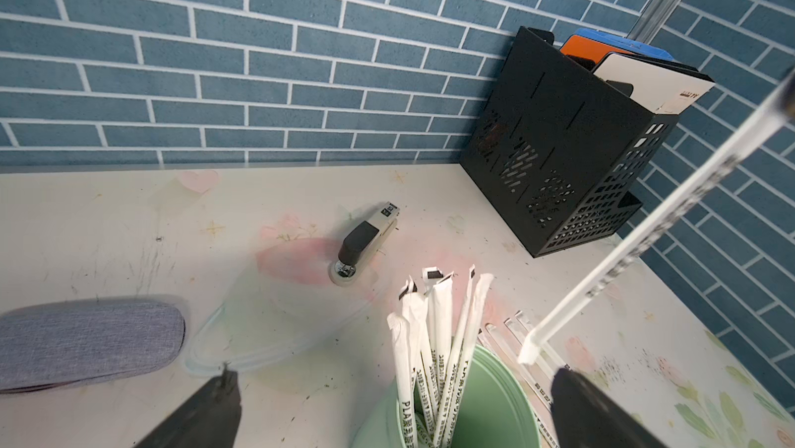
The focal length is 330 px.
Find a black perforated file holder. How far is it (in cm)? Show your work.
Position in the image: (561, 146)
Opposite edges: (513, 232), (601, 80)
Size in the image = sqrt((601 - 513)**2 + (232 - 80)**2) = 176 px
Physical size ~ 26.8 cm
Depth = focal length * physical size / size in the image = 330 * 26.8 / 176 = 50.2 cm
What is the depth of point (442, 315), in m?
0.200
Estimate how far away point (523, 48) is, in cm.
54.4
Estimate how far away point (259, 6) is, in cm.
41.9
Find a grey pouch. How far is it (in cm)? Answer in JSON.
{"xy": [85, 343], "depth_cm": 29.7}
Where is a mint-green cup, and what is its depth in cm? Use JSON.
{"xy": [495, 427], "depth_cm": 24.2}
